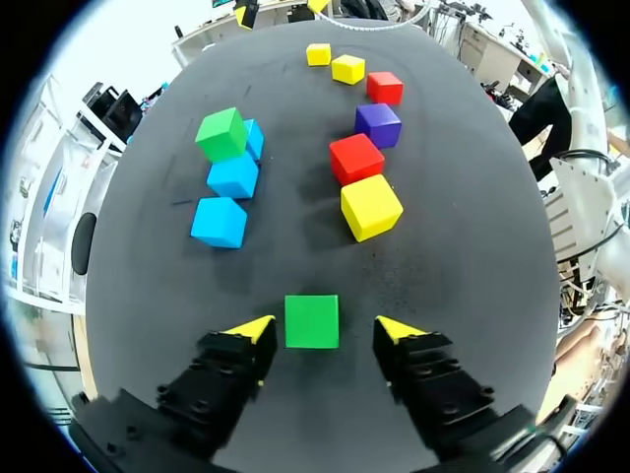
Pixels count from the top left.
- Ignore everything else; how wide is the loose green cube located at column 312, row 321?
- Roughly 30 mm.
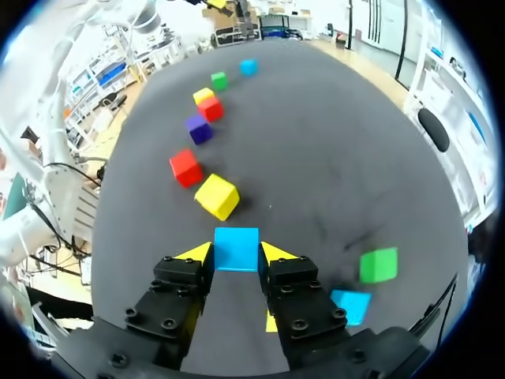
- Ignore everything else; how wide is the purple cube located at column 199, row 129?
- Roughly 31 mm.
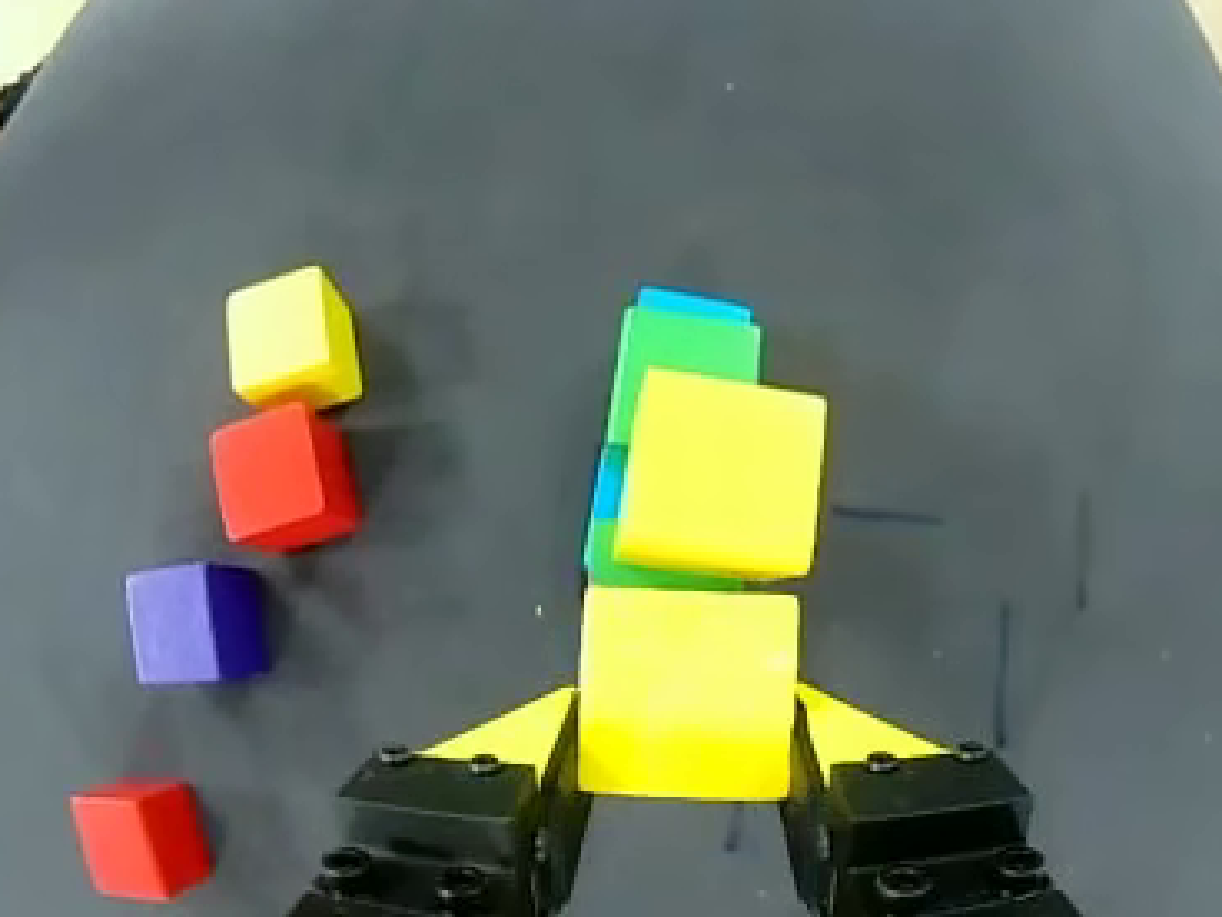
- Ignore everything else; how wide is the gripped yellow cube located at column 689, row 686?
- Roughly 32 mm.
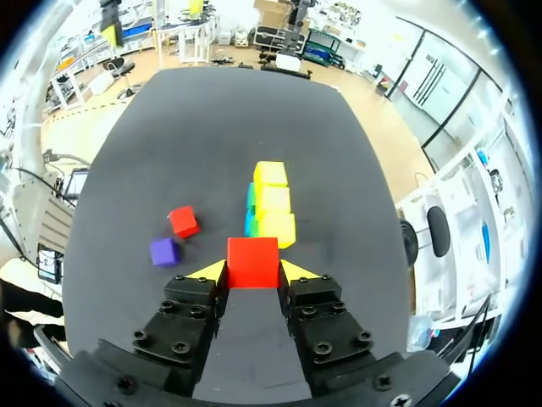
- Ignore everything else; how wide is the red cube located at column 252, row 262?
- Roughly 31 mm.
